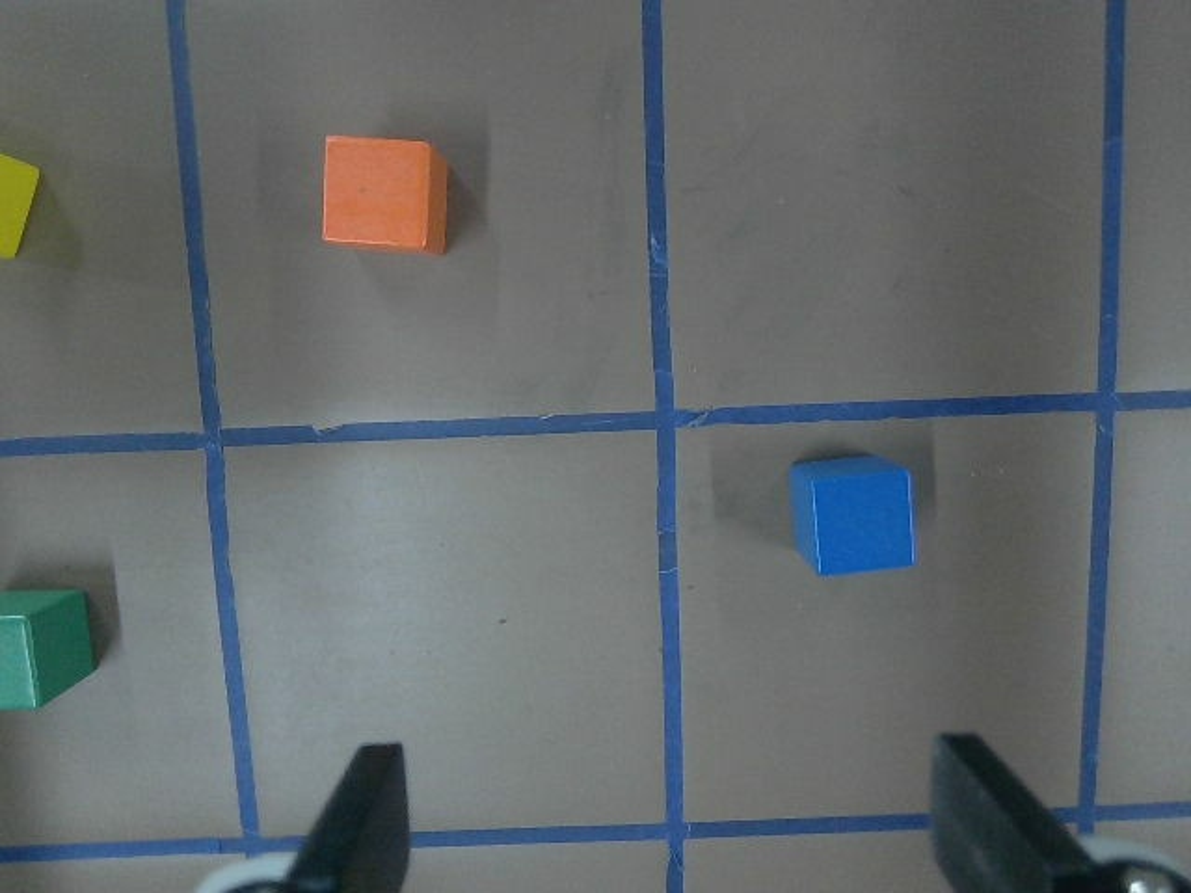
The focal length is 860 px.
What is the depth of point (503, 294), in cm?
45.8
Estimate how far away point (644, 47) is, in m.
0.441
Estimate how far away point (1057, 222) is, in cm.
45.2
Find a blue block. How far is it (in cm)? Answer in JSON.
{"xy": [849, 503], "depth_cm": 42.0}
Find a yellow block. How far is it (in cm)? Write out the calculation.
Position in the image: (19, 177)
Edges: (19, 160), (19, 244)
Apparent size = 244 - 160 = 84 px
Actual size ≈ 4.3 cm
Distance = focal length * actual size / apparent size = 860 * 4.3 / 84 = 44.0 cm
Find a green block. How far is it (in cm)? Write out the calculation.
Position in the image: (47, 655)
Edges: (47, 592), (47, 702)
Apparent size = 702 - 592 = 110 px
Actual size ≈ 5.8 cm
Distance = focal length * actual size / apparent size = 860 * 5.8 / 110 = 45.3 cm
